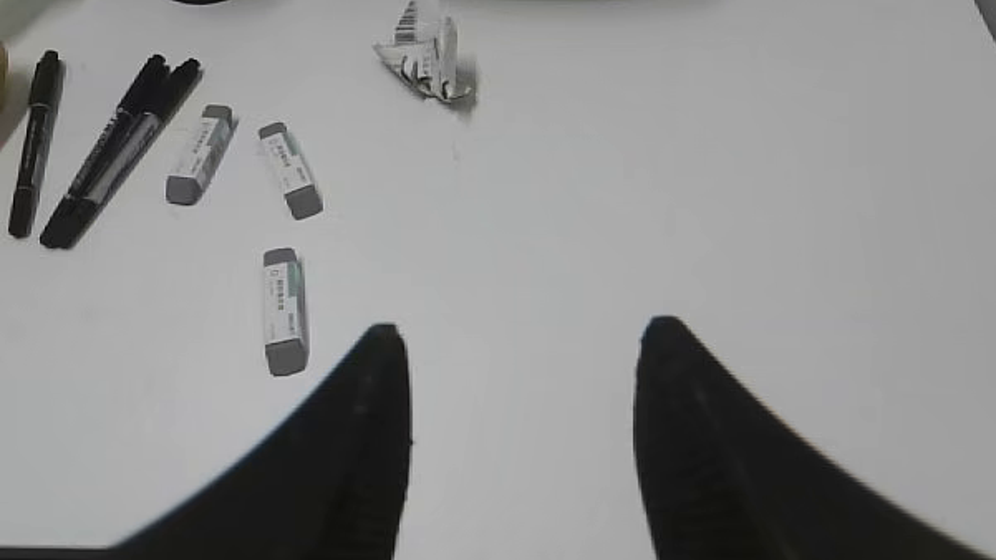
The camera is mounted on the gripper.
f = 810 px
The straight-line distance between the gripper tips and the eraser located at [285, 159] is 13 inches.
